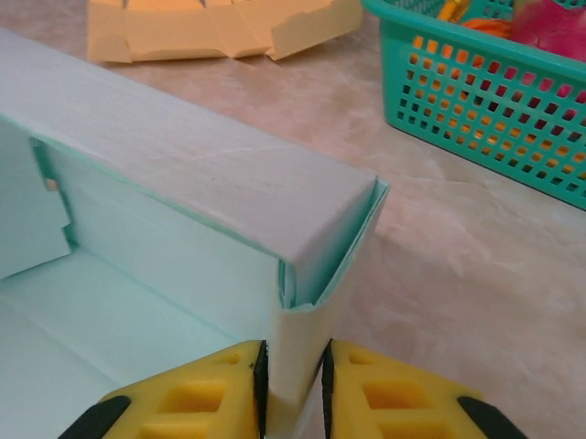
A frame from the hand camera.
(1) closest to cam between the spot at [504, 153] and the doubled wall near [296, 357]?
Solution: The doubled wall near [296, 357]
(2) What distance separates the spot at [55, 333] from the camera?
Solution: About 17.8 centimeters
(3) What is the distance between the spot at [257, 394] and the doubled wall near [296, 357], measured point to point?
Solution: About 1.2 centimeters
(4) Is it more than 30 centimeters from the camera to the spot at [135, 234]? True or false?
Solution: False
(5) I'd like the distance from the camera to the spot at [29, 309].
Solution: About 18.3 centimeters
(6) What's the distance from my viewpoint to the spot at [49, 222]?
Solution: About 17.6 centimeters
